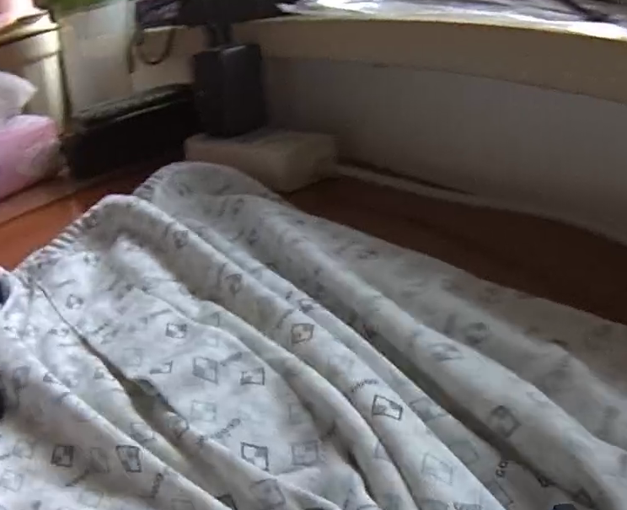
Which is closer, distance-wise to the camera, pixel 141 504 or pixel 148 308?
pixel 141 504

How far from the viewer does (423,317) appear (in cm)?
24.3

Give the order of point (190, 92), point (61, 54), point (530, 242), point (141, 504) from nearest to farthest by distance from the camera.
point (141, 504) < point (530, 242) < point (190, 92) < point (61, 54)

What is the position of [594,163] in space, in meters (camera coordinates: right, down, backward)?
(0.141, -0.051, -0.300)

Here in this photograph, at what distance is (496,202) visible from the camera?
347 mm

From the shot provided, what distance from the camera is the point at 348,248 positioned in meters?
0.309

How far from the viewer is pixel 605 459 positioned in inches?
5.95

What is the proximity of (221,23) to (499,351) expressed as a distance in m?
0.356

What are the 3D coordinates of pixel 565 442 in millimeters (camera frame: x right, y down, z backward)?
(69, 51, -159)

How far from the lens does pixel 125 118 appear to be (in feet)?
1.708

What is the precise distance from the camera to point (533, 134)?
1.067 ft

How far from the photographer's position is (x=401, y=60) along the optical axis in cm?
34.5

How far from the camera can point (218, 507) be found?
0.147m

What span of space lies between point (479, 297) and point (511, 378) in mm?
70

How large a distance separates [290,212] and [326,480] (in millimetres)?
209

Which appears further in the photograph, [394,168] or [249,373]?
[394,168]

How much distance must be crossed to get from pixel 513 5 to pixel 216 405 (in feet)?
0.938

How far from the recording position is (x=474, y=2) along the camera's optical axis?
1.194ft

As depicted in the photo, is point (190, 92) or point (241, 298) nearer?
point (241, 298)

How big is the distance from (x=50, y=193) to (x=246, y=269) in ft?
1.028

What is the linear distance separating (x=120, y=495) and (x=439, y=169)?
0.283 metres

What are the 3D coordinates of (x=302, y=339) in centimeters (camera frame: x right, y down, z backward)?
(-0.4, 3.0, -22.6)

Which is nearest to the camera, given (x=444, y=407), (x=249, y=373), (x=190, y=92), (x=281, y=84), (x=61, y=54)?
(x=444, y=407)
